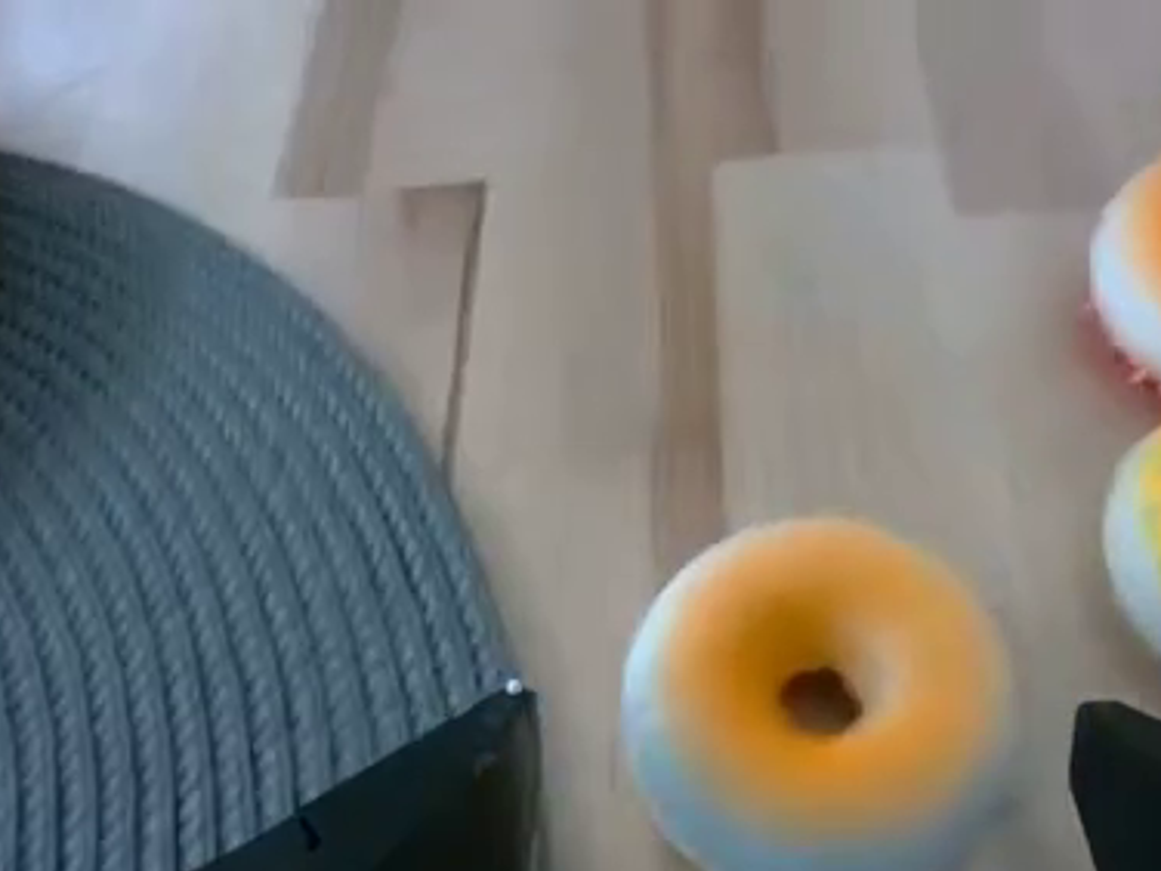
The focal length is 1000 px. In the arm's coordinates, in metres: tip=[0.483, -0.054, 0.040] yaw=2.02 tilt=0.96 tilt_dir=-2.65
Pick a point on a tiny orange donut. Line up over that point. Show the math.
Tiny orange donut: pixel (819, 659)
Spot straight below the gripper: (820, 762)
Offset right in the picture ≈ 0.001 m
Offset up in the picture ≈ 0.015 m
Picture right, in the arm's axes = (cos(yaw), sin(yaw)) = (cos(2.02), sin(2.02)) = (-0.434, 0.901)
Picture up, in the arm's axes = (-sin(yaw), cos(yaw)) = (-0.901, -0.434)
Move = offset right × picture right + offset up × picture up = 0.001 × (-0.434, 0.901) + 0.015 × (-0.901, -0.434) = (-0.014, -0.006) m
Goal = tip + move = (0.483, -0.054) + (-0.014, -0.006) = (0.469, -0.060) m
Distance to move = √((-0.014)² + (-0.006)²) = 0.015 m
Lined up before the move (within 0.02 m)? 0.015 < 0.02, so yes
